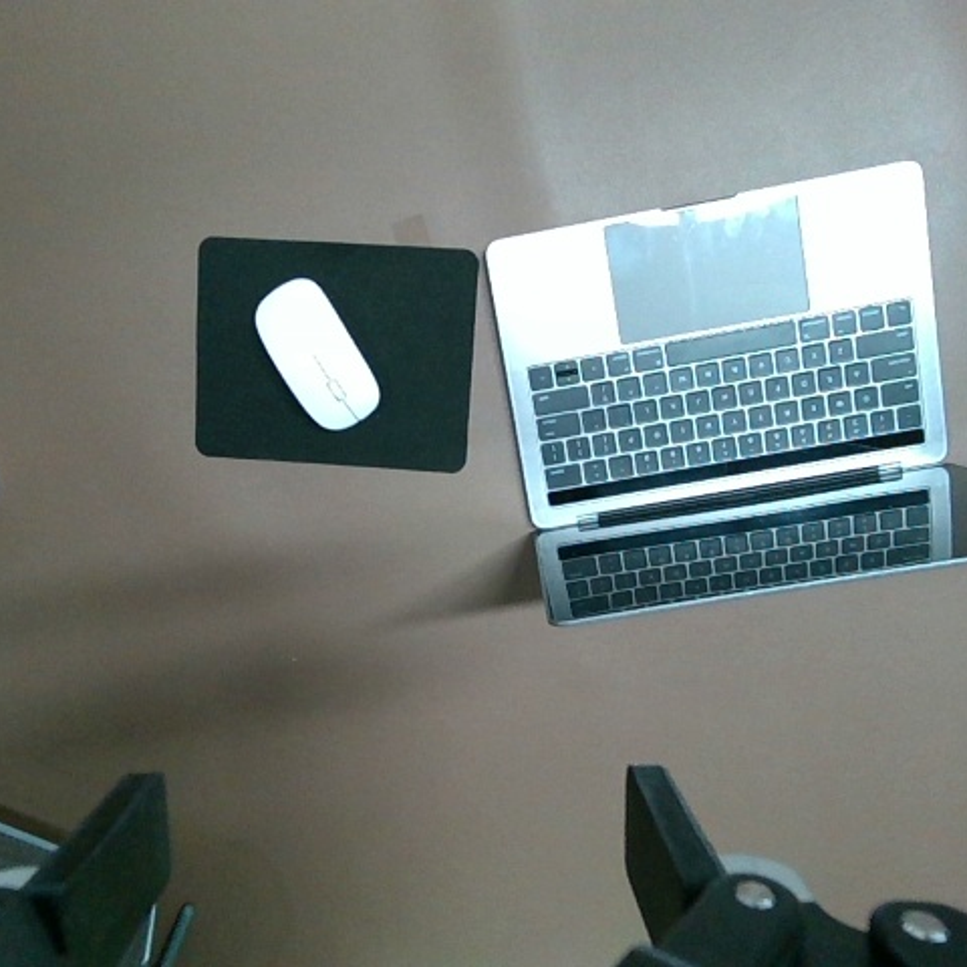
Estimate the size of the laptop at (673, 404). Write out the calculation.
Real size ≈ 30.0 cm
Edge pixels: (517, 431), (938, 359)
Size in pixels = √((938 - 517)² + (431 - 359)²) = 427 px
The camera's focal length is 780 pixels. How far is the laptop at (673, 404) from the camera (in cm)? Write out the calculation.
Depth = focal length · real size / size in pixels = 780 · 30.0 / 427 = 54.8 cm
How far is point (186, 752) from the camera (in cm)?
63.3
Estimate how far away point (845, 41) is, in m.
0.524
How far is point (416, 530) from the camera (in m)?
0.593
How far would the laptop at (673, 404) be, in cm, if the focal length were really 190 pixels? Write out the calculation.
Depth = focal length · real size / size in pixels = 190 · 30.0 / 427 = 13.3 cm
